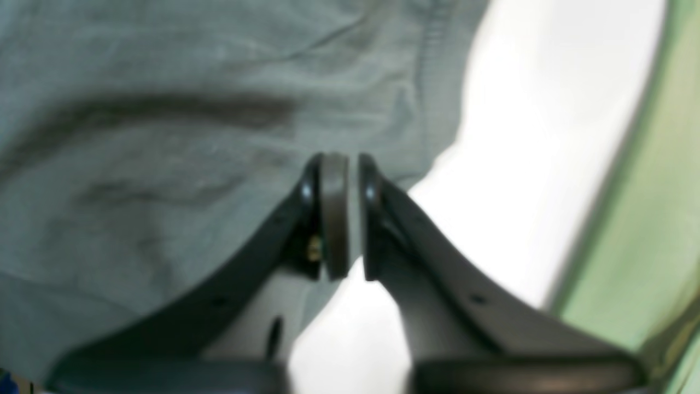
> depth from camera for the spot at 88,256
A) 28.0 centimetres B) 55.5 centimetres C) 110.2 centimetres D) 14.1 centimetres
D)
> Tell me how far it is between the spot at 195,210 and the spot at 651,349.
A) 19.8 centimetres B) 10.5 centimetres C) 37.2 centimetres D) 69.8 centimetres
C)
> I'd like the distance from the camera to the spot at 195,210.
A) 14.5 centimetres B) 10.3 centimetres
A)
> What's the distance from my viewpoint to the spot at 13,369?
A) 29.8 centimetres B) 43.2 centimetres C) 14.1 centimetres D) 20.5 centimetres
C)
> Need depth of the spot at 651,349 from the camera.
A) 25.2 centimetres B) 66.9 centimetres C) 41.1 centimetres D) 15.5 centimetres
A)
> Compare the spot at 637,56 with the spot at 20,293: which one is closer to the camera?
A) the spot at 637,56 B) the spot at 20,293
B)
